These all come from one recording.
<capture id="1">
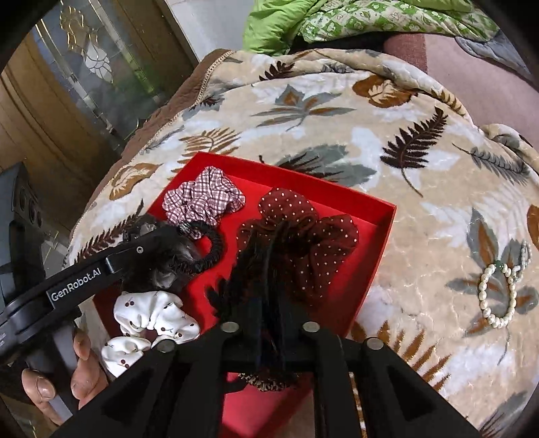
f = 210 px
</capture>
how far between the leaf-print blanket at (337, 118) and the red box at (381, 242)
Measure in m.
0.219 meters
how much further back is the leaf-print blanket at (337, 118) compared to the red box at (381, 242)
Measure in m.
0.124 meters
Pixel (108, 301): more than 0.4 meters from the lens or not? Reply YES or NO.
NO
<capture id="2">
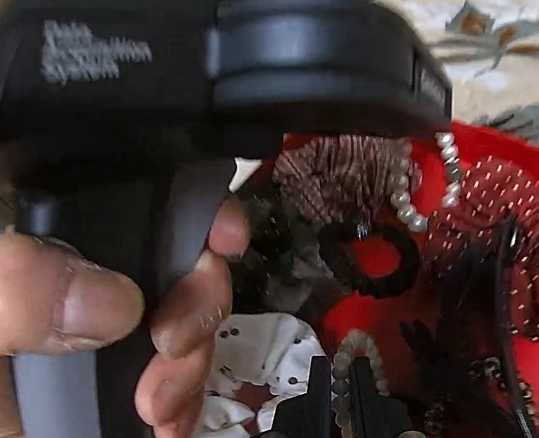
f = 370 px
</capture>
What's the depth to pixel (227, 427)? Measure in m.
0.133 meters
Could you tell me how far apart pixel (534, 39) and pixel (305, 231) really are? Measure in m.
0.316 meters
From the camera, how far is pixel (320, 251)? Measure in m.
0.188 meters
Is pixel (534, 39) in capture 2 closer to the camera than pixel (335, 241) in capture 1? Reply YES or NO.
NO
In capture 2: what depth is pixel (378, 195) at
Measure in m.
0.207 meters
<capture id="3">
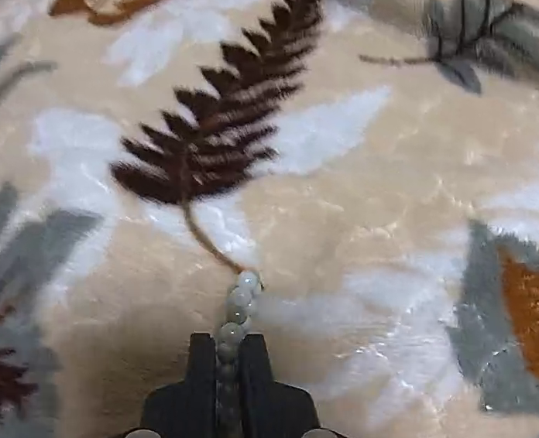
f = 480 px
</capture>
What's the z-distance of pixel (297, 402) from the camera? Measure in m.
0.085 meters
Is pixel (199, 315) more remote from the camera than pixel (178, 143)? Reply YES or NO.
NO
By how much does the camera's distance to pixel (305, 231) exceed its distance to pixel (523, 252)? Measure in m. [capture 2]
0.064 meters
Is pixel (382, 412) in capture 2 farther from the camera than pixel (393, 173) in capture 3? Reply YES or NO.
NO
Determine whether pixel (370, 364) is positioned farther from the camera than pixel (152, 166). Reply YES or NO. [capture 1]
NO
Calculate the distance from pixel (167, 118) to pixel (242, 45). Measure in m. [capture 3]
0.062 meters
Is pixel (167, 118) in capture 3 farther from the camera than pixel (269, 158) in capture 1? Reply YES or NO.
NO
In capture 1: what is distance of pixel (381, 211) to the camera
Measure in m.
0.150 meters
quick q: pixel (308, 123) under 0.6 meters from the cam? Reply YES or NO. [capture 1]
YES
